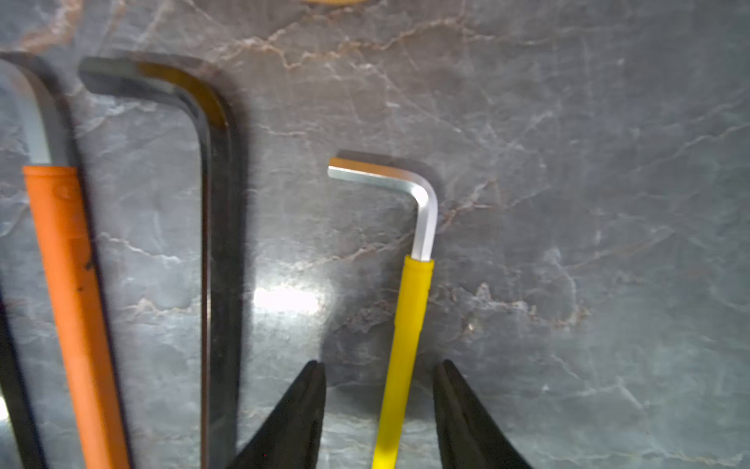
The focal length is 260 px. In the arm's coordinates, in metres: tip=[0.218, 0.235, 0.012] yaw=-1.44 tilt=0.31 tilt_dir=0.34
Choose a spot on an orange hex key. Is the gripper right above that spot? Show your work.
Orange hex key: pixel (97, 443)
Going straight down, the gripper lands at: (376, 373)
Error right in the image ≈ -0.107 m
Error up in the image ≈ -0.027 m
Image right, in the arm's axes = (cos(yaw), sin(yaw)) = (cos(-1.44), sin(-1.44)) = (0.130, -0.991)
Image up, in the arm's axes = (-sin(yaw), cos(yaw)) = (0.991, 0.130)
Move = error right × image right + error up × image up = -0.107 × (0.130, -0.991) + (-0.027) × (0.991, 0.130) = (-0.041, 0.103) m
Goal = tip + move = (0.218, 0.235) + (-0.041, 0.103) = (0.177, 0.338) m
Length of the move = √((-0.041)² + 0.103²) = 0.111 m
Lined up (within 0.02 m)? 0.111 ≥ 0.02, so no
